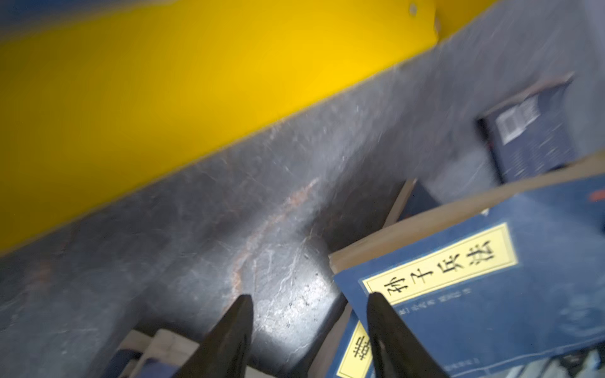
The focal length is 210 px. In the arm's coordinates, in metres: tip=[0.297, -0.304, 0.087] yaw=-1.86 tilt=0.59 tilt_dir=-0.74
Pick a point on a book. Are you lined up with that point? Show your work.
Book: at (488, 271)
Going straight down, the gripper lands at: (275, 260)
Offset right in the image ≈ 0.125 m
Offset up in the image ≈ 0.002 m
Image right, in the arm's axes = (cos(yaw), sin(yaw)) = (cos(-1.86), sin(-1.86)) = (-0.285, -0.958)
Image up, in the arm's axes = (-sin(yaw), cos(yaw)) = (0.958, -0.285)
Move = offset right · image right + offset up · image up = 0.125 · (-0.285, -0.958) + 0.002 · (0.958, -0.285) = (-0.034, -0.120) m
Target = tip + move = (0.297, -0.304) + (-0.034, -0.120) = (0.263, -0.424) m
Distance to move = √((-0.034)² + (-0.120)²) = 0.125 m
Lined up (within 0.02 m)? 0.125 ≥ 0.02, so no
